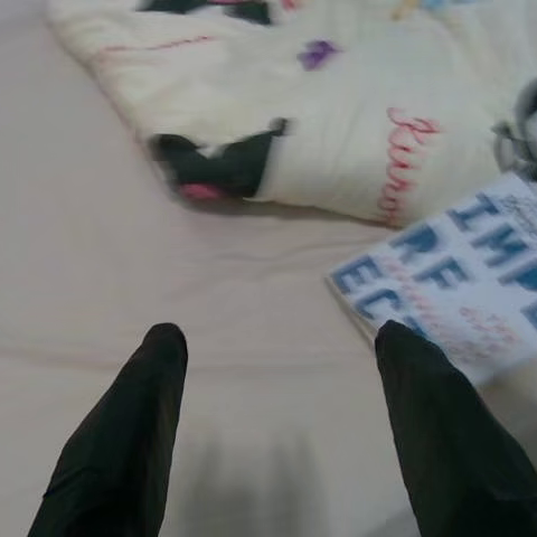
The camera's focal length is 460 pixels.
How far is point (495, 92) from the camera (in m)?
0.436
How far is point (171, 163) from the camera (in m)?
0.443
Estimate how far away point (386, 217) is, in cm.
43.5
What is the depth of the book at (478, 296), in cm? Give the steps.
True size ≈ 13.9 cm
Opposite edges: (434, 216), (516, 364)
Size in pixels = √((516 − 434)² + (364 − 216)²) = 169 px
Depth = focal length × true size ÷ size in pixels = 460 × 13.9 ÷ 169 = 37.8 cm
